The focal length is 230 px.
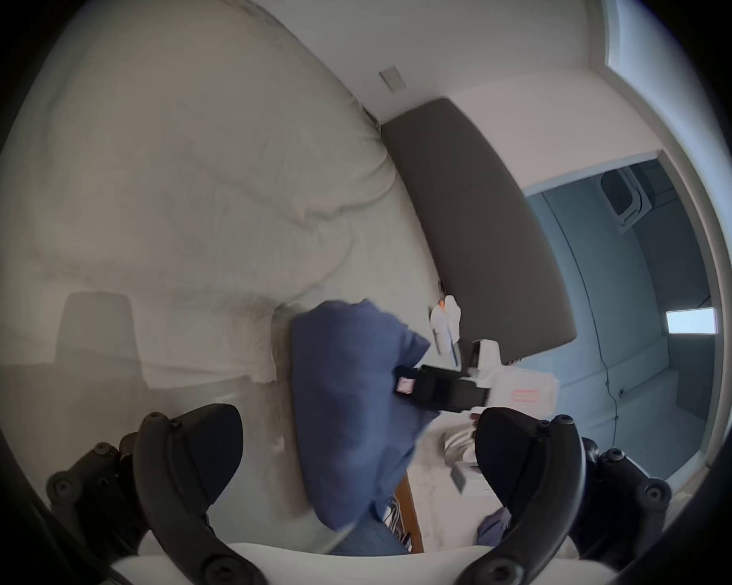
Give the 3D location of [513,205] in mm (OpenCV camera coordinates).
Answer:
(619, -369, 780)

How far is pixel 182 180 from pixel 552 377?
0.428 meters

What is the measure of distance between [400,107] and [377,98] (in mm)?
169

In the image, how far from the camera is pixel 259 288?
15.5cm

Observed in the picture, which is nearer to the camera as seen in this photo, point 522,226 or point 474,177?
point 522,226

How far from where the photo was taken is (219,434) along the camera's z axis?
0.062m

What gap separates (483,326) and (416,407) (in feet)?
2.235

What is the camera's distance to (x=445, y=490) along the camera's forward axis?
0.757 m

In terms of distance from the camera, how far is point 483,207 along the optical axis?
2.775 feet

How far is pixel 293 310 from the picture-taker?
18.2 cm

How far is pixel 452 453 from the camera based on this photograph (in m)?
0.775

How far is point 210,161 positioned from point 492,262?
0.924 metres

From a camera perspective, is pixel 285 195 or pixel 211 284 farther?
pixel 285 195

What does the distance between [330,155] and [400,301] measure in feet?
0.986

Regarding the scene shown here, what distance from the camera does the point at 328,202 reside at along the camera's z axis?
0.974 feet

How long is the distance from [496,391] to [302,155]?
1.295 feet

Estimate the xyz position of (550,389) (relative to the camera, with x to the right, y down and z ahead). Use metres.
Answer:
(0.234, 0.120, 0.207)

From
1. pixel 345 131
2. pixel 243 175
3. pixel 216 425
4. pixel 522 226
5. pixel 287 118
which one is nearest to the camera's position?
pixel 216 425

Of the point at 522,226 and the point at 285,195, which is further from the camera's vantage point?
the point at 522,226

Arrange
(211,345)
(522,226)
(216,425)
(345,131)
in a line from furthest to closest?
(522,226), (345,131), (211,345), (216,425)

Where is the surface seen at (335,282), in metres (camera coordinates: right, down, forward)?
(-0.034, -0.012, 0.251)

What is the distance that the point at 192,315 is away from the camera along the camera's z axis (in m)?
0.100

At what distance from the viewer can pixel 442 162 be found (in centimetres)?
96.5
